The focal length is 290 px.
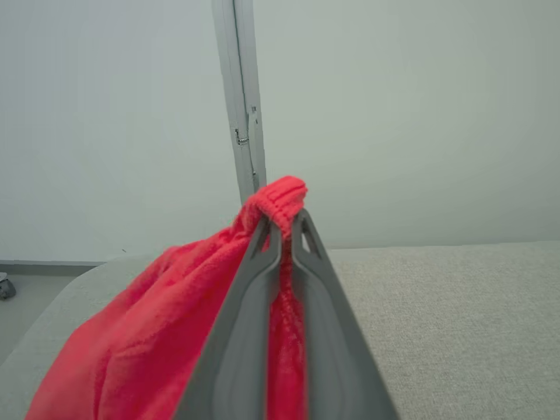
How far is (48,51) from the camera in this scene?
17.90 inches

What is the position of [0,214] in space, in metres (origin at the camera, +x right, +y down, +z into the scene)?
(-0.671, 0.011, 0.646)

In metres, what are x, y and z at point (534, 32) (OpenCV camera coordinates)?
(0.405, -0.283, 0.429)

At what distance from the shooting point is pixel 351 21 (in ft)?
1.428

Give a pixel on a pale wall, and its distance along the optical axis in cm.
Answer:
(427, 117), 51.6 cm

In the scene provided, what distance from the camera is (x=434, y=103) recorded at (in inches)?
19.74

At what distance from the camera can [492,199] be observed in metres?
0.606

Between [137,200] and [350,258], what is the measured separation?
48.7cm

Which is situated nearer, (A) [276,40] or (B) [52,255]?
(A) [276,40]

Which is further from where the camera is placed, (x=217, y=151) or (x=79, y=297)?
(x=217, y=151)

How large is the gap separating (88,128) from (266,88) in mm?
355

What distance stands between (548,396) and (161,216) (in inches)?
26.05

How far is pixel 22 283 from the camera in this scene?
80.7 cm

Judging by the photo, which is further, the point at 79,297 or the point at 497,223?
the point at 497,223

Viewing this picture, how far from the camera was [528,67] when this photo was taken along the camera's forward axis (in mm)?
459

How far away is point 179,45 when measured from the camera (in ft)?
1.489

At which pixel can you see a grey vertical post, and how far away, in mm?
[243, 105], 513 mm

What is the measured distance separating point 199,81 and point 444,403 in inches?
20.94

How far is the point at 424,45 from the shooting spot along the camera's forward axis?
451mm
